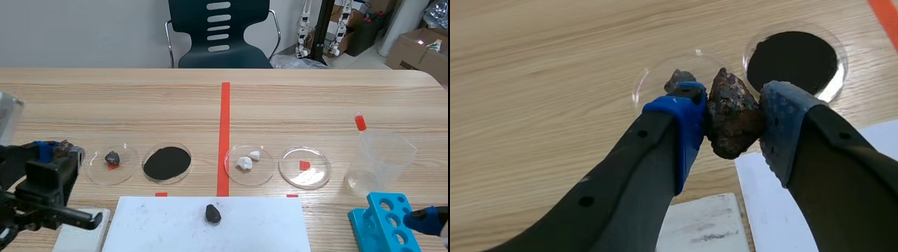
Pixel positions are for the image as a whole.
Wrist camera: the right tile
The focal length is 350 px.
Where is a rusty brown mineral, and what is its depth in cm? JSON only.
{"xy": [733, 112], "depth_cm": 13.7}
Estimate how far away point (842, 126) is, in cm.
10.7
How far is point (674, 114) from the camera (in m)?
0.117
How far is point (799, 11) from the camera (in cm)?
34.0
